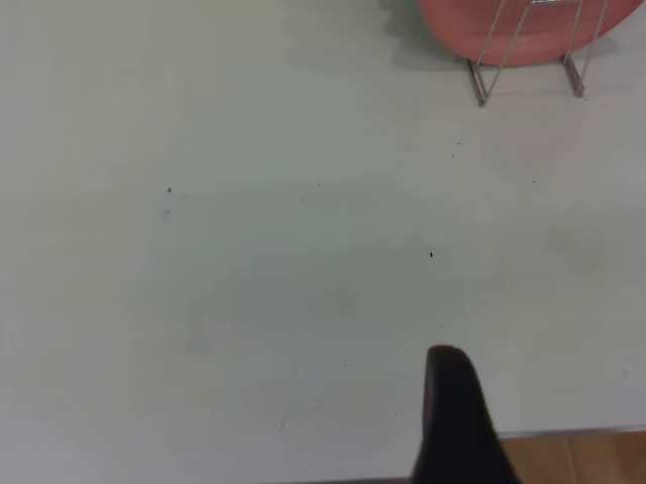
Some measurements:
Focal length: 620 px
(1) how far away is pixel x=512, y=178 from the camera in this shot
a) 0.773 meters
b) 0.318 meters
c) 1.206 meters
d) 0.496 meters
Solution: d)
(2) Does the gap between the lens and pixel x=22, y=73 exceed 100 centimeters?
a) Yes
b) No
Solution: b)
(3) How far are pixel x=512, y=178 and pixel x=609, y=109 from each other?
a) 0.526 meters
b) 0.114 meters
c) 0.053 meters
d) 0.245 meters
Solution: b)
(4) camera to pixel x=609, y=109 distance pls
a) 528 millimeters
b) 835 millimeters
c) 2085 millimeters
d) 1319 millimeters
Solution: a)
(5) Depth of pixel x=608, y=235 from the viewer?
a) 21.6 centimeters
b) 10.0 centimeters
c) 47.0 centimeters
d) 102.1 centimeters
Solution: c)
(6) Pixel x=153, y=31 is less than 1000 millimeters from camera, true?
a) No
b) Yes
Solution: b)
